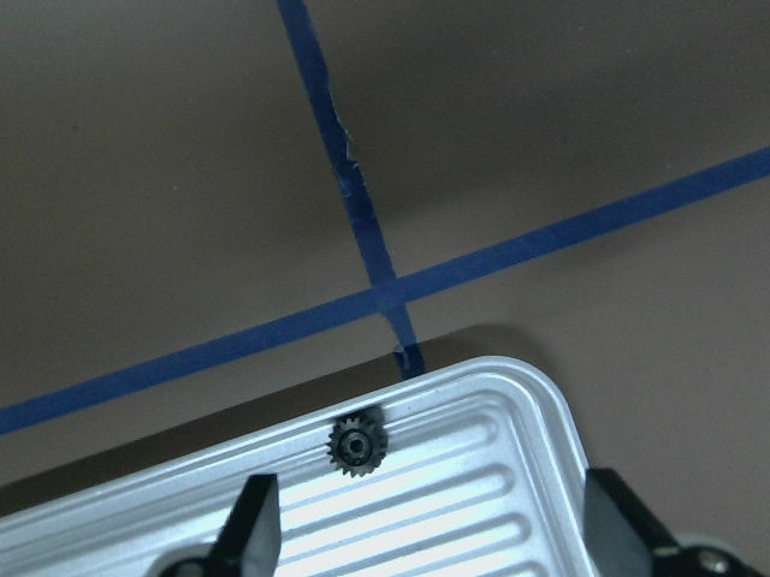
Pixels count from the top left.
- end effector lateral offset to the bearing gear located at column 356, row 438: Left: 0.9 inches
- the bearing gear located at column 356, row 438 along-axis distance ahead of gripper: 1.8 inches
